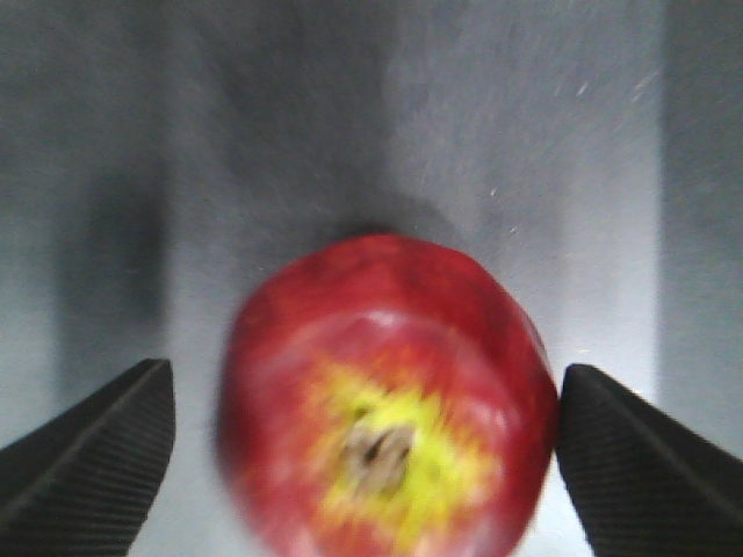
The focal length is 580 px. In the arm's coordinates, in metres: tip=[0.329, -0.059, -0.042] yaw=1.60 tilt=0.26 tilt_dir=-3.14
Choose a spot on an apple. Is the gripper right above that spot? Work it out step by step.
Apple: pixel (388, 406)
Where the gripper would land: (375, 404)
Gap right in the image ≈ 0.002 m
Gap up in the image ≈ 0.006 m
Image right, in the arm's axes = (cos(yaw), sin(yaw)) = (cos(1.60), sin(1.60)) = (-0.029, 1.000)
Image up, in the arm's axes = (-sin(yaw), cos(yaw)) = (-1.000, -0.029)
Move = gap right × image right + gap up × image up = 0.002 × (-0.029, 1.000) + 0.006 × (-1.000, -0.029) = (-0.006, 0.002) m
Goal = tip + move = (0.329, -0.059) + (-0.006, 0.002) = (0.323, -0.057) m
Distance to move = √((-0.006)² + 0.002²) = 0.006 m
Lined up (within 0.02 m)? 0.006 < 0.02, so yes
